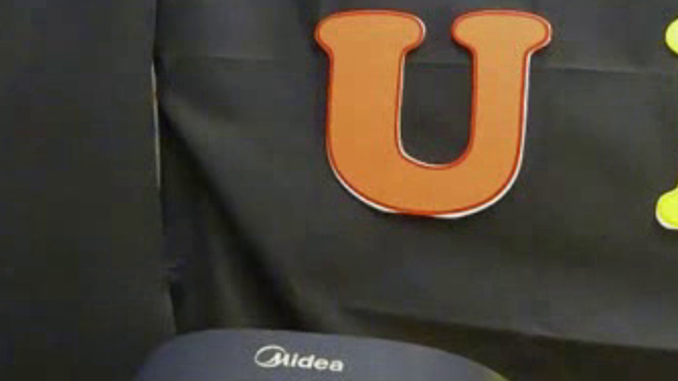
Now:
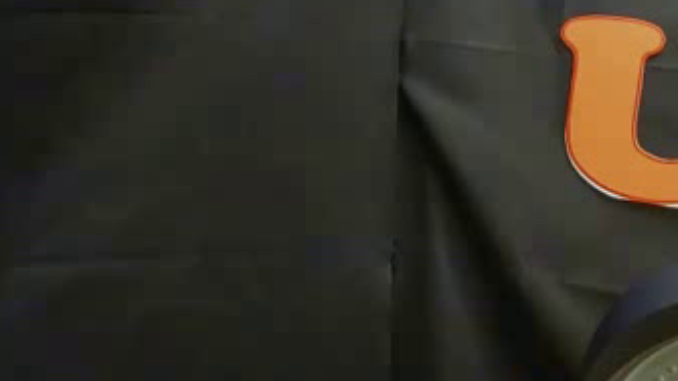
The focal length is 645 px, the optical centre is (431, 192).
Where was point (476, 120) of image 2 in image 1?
[239, 135]
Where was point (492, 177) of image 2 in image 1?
[259, 194]
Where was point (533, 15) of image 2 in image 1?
[291, 18]
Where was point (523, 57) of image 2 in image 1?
[281, 65]
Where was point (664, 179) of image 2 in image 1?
[434, 187]
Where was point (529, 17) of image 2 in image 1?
[287, 20]
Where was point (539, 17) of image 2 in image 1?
[297, 19]
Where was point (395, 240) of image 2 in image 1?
[180, 265]
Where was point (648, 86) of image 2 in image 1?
[410, 84]
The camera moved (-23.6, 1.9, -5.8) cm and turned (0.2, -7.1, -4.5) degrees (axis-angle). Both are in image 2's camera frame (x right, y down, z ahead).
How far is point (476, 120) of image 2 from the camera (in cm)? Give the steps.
Same point in image 1: (239, 135)
Lens distortion: too large to triangulate
Estimated depth ≈ 102.9 cm
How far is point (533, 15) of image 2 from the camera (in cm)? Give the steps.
Same point in image 1: (291, 18)
Lens distortion: too large to triangulate
Estimated depth ≈ 98.8 cm
